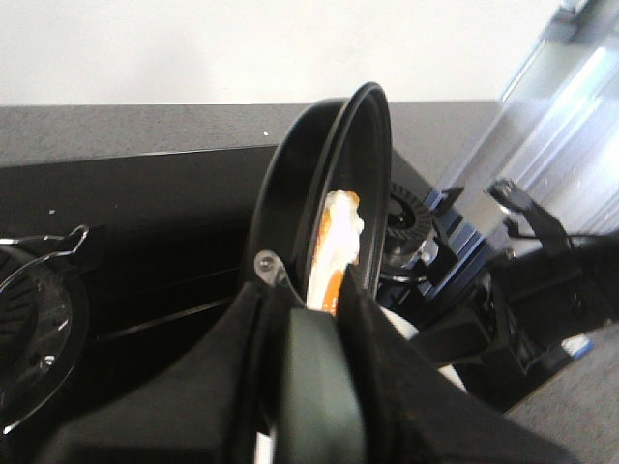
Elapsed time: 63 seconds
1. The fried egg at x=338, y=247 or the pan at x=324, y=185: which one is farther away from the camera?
The fried egg is deeper.
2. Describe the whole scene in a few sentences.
A dark pan is tilted up over a black cooktop set into a speckled grey counter, with something white and orange showing inside it. A black gripper reaches in from the right, and a blurry dark shape fills the bottom of the view. Part of a round, shiny dark object is at the left edge.
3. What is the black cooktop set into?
The black cooktop is set into a speckled grey counter.
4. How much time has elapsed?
63 seconds have elapsed.
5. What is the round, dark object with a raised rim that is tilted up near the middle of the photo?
It is a pan.
